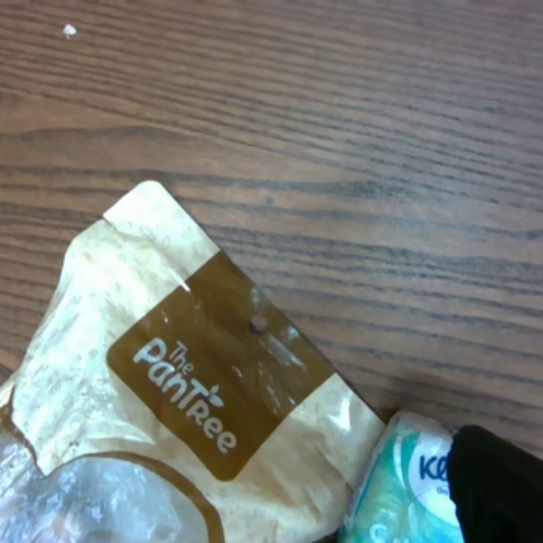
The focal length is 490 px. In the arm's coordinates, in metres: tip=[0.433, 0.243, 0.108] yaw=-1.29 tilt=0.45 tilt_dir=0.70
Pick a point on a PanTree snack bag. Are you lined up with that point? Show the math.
PanTree snack bag: at (187, 383)
Going straight down, the gripper lands at: (266, 351)
Offset right in the image ≈ -0.028 m
Offset up in the image ≈ -0.011 m
Image right, in the arm's axes = (cos(yaw), sin(yaw)) = (cos(-1.29), sin(-1.29)) = (0.277, -0.961)
Image up, in the arm's axes = (-sin(yaw), cos(yaw)) = (0.961, 0.277)
Move = offset right × image right + offset up × image up = -0.028 × (0.277, -0.961) + (-0.011) × (0.961, 0.277) = (-0.018, 0.024) m
Target = tip + move = (0.433, 0.243) + (-0.018, 0.024) = (0.415, 0.267) m
Distance to move = √((-0.018)² + 0.024²) = 0.030 m
Lined up (within 0.02 m)? 0.030 ≥ 0.02, so no
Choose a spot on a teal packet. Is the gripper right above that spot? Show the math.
Teal packet: at (409, 481)
Going straight down, the gripper lands at: (266, 351)
Offset right in the image ≈ 0.053 m
Offset up in the image ≈ -0.040 m
Image right, in the arm's axes = (cos(yaw), sin(yaw)) = (cos(-1.29), sin(-1.29)) = (0.277, -0.961)
Image up, in the arm's axes = (-sin(yaw), cos(yaw)) = (0.961, 0.277)
Move = offset right × image right + offset up × image up = 0.053 × (0.277, -0.961) + (-0.040) × (0.961, 0.277) = (-0.024, -0.062) m
Target = tip + move = (0.433, 0.243) + (-0.024, -0.062) = (0.409, 0.181) m
Distance to move = √((-0.024)² + (-0.062)²) = 0.066 m
Lined up (within 0.02 m)? 0.066 ≥ 0.02, so no
